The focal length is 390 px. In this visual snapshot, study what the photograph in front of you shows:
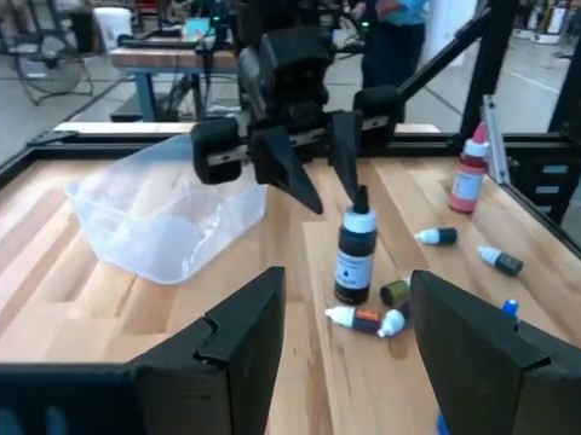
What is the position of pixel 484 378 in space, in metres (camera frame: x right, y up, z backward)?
(0.034, -0.028, -0.065)

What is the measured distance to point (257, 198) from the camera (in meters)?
0.495

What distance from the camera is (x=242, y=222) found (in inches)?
18.88

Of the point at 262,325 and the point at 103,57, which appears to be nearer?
the point at 262,325

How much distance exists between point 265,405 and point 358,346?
10.44 inches

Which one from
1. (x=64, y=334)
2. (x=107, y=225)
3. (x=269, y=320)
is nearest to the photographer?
(x=269, y=320)

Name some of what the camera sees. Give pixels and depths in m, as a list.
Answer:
- upright bottle (352, 256): 0.344 m

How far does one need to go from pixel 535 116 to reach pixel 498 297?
324.7cm

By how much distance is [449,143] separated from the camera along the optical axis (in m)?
0.702

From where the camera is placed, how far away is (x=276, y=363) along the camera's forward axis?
0.314 feet

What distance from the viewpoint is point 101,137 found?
0.714 m

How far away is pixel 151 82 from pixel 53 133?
1.139m

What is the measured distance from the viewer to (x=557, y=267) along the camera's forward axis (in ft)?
1.391

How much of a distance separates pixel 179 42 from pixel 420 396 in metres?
1.786

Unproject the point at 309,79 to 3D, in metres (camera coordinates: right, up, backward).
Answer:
(0.016, 0.117, -0.331)

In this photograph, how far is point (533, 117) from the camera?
9.673 feet

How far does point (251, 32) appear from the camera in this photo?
0.353m

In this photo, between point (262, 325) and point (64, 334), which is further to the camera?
point (64, 334)
